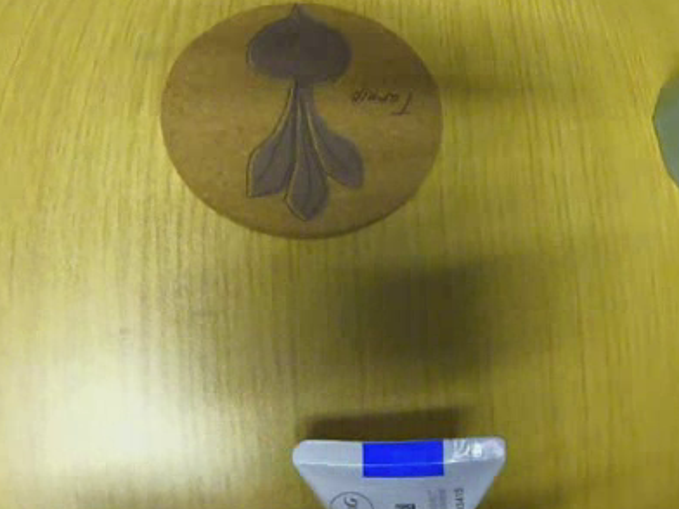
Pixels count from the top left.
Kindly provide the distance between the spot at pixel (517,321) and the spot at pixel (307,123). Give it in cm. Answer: 10 cm
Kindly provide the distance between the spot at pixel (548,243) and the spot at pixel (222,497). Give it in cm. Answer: 14 cm
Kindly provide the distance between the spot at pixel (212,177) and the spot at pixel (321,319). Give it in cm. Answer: 6 cm
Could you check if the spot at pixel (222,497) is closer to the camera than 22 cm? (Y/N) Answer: Y
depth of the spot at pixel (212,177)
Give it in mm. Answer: 157 mm
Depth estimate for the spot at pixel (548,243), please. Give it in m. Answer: 0.18 m
